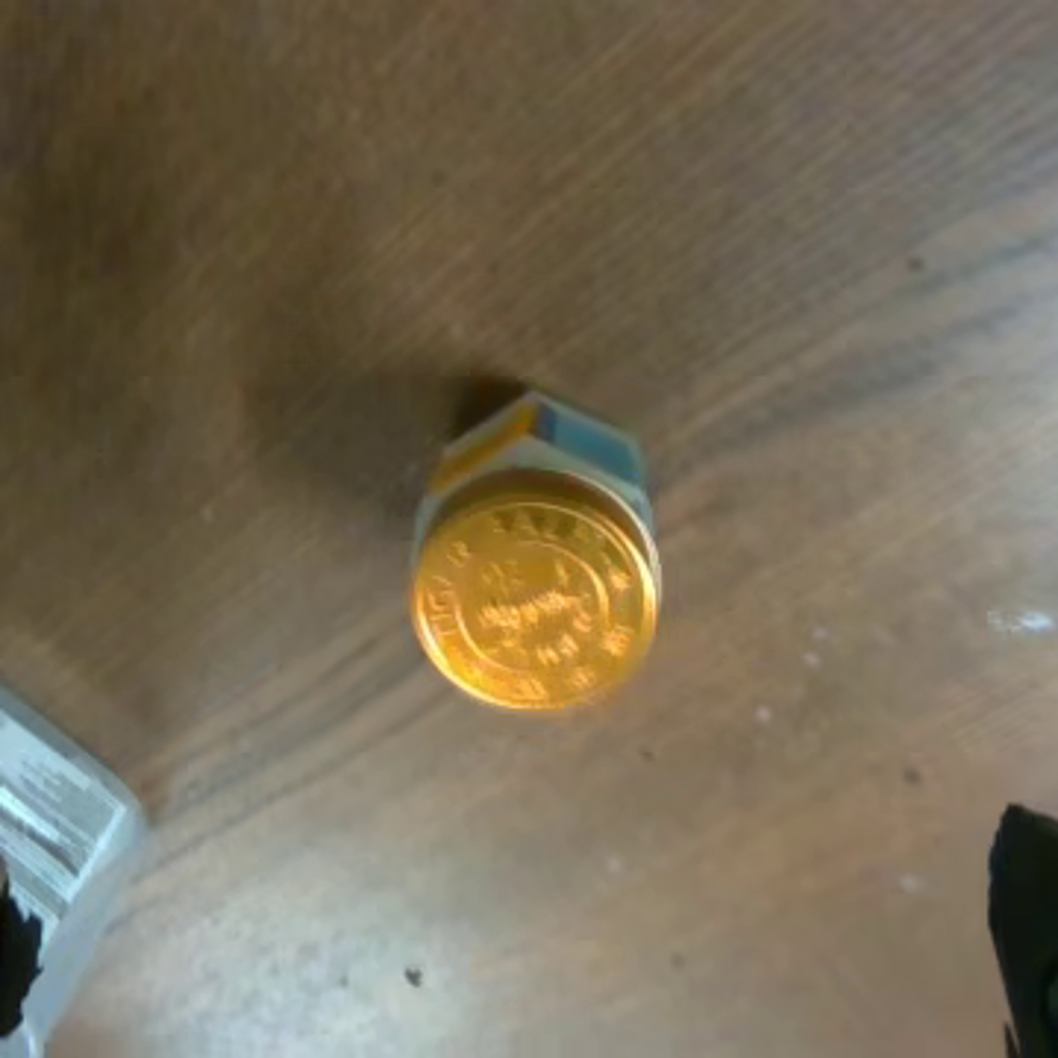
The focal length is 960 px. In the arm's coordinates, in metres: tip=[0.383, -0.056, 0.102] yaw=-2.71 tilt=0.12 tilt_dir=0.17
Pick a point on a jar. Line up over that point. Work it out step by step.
Jar: pixel (533, 589)
Spot straight below the gripper: (509, 603)
Offset right in the image ≈ 0.003 m
Offset up in the image ≈ 0.003 m
Image right, in the arm's axes = (cos(yaw), sin(yaw)) = (cos(-2.71), sin(-2.71)) = (-0.908, -0.418)
Image up, in the arm's axes = (-sin(yaw), cos(yaw)) = (0.418, -0.908)
Move = offset right × image right + offset up × image up = 0.003 × (-0.908, -0.418) + 0.003 × (0.418, -0.908) = (-0.001, -0.004) m
New position = tip + move = (0.383, -0.056) + (-0.001, -0.004) = (0.382, -0.060) m
Length of the move = √((-0.001)² + (-0.004)²) = 0.004 m
Already lined up (within 0.02 m)? 0.004 < 0.02, so yes
